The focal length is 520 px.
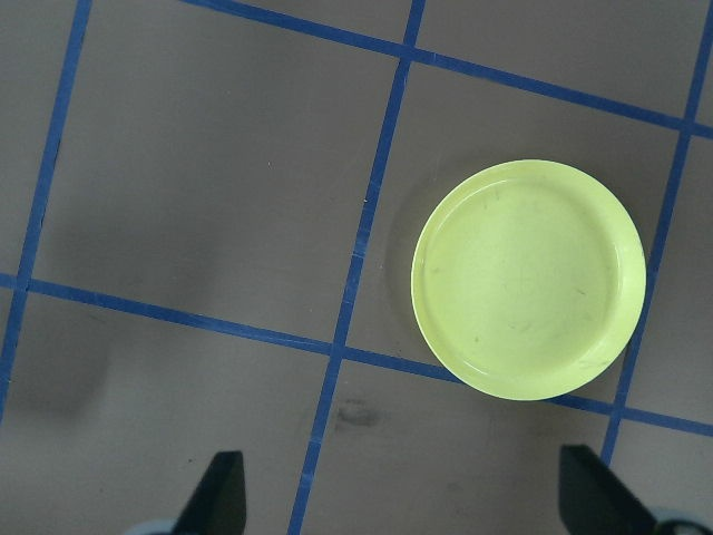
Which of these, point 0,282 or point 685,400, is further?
point 685,400

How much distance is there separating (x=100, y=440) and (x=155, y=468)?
0.047 m

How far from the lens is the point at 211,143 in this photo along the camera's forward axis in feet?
1.275

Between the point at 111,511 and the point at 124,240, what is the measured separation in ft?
0.695

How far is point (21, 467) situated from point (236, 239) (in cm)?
24.2

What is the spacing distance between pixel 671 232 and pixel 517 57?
0.188 metres

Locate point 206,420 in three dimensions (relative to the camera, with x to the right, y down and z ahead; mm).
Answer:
(-120, 120, 401)

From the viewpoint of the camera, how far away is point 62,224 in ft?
1.264

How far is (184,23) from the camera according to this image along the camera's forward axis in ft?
1.254

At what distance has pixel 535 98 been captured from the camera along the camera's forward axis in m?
0.402

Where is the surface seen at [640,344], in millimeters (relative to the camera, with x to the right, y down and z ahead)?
(228, 64, 420)

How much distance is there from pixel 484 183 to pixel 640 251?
0.434ft

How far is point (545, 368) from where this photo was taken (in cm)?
41.1

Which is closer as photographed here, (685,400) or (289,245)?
(289,245)

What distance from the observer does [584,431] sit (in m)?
0.422

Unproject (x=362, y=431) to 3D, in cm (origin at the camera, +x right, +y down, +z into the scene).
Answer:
(0.1, 13.1, 41.0)

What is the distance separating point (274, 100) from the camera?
390mm

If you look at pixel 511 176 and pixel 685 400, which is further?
pixel 685 400

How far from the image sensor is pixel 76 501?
1.308ft

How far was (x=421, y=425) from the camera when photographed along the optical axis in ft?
1.353

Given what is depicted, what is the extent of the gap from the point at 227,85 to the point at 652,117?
33.3 centimetres
